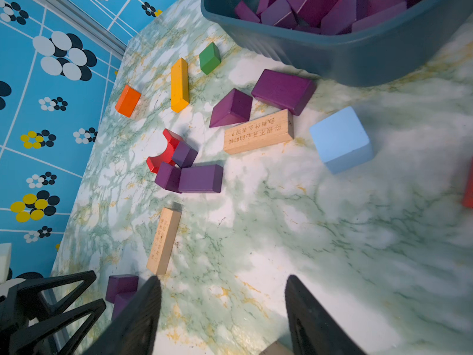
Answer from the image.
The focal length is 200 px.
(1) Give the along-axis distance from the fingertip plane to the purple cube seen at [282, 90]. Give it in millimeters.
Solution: 142 mm.
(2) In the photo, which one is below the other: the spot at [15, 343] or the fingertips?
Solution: The spot at [15, 343].
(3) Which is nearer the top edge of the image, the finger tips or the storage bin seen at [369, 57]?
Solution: The storage bin seen at [369, 57].
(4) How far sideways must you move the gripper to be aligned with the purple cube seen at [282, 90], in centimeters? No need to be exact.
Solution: Right by 6 cm.
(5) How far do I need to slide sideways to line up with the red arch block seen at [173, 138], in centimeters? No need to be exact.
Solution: Left by 6 cm.
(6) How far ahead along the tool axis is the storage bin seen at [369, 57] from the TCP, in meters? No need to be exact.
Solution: 0.07 m.
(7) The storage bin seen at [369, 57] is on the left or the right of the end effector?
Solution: Right.
